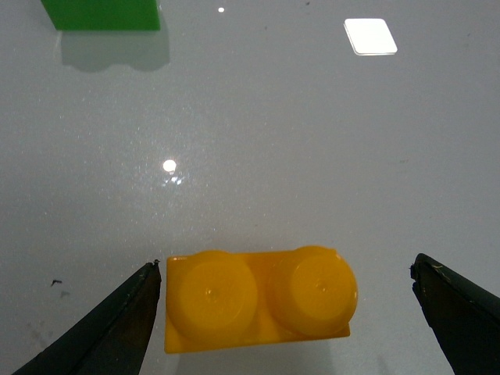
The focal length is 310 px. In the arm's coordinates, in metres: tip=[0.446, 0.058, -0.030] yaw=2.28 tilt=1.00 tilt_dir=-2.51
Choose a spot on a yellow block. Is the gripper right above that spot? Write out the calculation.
Yellow block: pixel (261, 299)
Spot straight below the gripper: (277, 257)
Offset right in the image ≈ -0.005 m
Offset up in the image ≈ -0.014 m
Image right, in the arm's axes = (cos(yaw), sin(yaw)) = (cos(2.28), sin(2.28)) = (-0.651, 0.759)
Image up, in the arm's axes = (-sin(yaw), cos(yaw)) = (-0.759, -0.651)
Move = offset right × image right + offset up × image up = -0.005 × (-0.651, 0.759) + (-0.014) × (-0.759, -0.651) = (0.014, 0.005) m
Goal = tip + move = (0.446, 0.058) + (0.014, 0.005) = (0.460, 0.063) m
Distance to move = √(0.014² + 0.005²) = 0.015 m
Lined up (within 0.02 m)? 0.015 < 0.02, so yes
